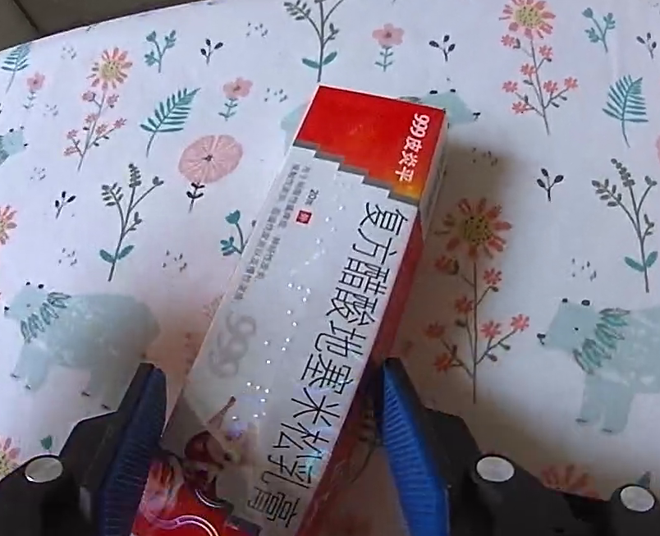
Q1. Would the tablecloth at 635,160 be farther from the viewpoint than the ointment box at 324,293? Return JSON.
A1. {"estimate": true}

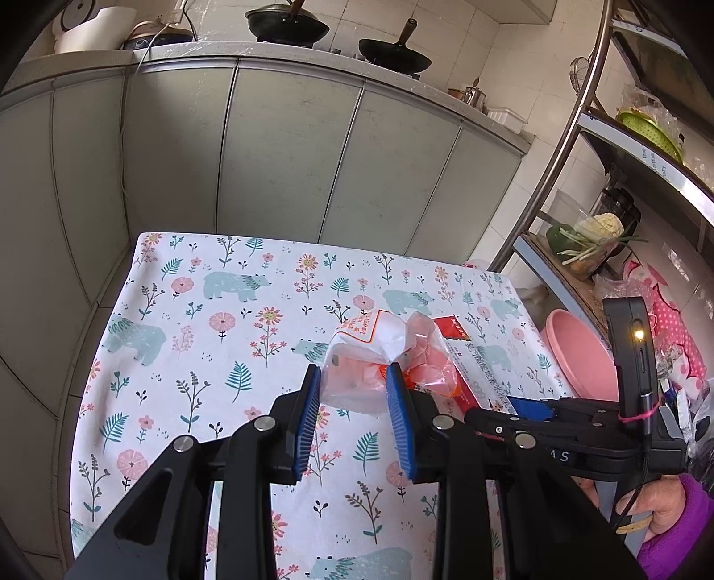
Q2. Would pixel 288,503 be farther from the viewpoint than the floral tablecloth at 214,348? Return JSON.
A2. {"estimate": false}

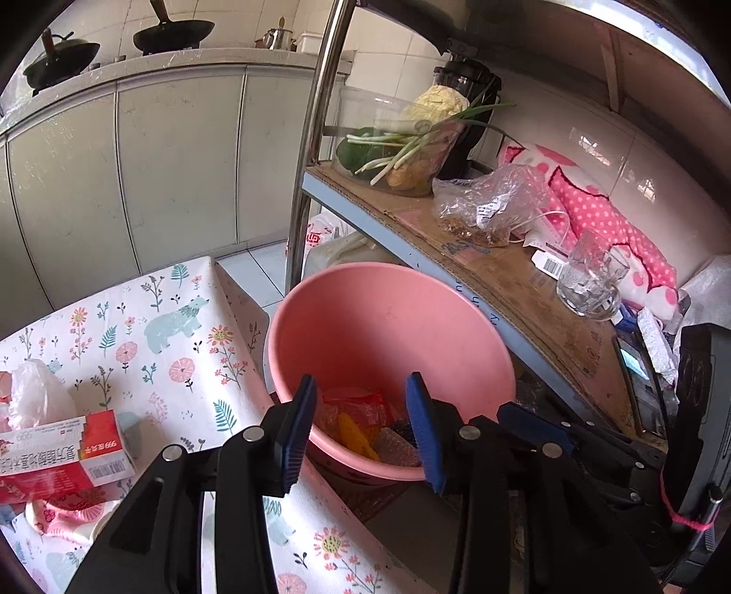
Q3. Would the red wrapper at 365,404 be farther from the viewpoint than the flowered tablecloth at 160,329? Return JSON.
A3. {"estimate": true}

